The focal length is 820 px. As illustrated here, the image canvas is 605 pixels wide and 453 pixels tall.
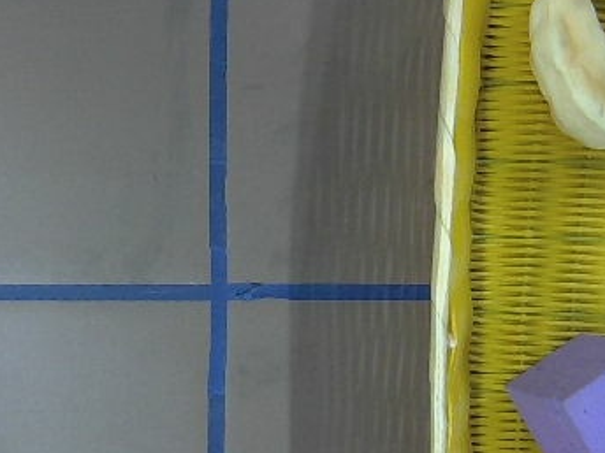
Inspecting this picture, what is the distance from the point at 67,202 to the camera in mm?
461

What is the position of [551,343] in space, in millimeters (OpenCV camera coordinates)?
(144, 68, 493)

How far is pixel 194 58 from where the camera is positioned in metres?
0.462

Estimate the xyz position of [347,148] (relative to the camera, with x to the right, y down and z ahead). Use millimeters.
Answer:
(26, -45, 478)

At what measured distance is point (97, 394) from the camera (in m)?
0.474

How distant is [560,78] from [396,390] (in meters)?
0.199

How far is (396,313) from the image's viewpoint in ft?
1.610

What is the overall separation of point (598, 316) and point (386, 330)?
0.124 meters

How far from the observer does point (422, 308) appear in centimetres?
49.2

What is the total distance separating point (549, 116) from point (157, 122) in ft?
0.729

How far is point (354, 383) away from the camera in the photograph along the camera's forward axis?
1.611ft

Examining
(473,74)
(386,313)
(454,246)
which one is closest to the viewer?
(454,246)

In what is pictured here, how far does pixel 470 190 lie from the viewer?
0.472m

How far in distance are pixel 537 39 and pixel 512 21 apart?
0.106ft

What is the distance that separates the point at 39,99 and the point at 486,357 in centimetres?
29.7

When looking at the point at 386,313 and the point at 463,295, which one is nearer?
the point at 463,295

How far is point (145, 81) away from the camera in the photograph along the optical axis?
46.0 cm

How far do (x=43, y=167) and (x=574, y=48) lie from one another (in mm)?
295

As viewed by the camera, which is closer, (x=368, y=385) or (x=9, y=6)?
(x=9, y=6)

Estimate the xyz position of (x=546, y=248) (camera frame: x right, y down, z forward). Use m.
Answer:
(0.140, 0.013, 0.489)

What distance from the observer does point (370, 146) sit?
479 millimetres

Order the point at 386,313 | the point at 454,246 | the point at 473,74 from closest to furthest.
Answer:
the point at 454,246 < the point at 473,74 < the point at 386,313
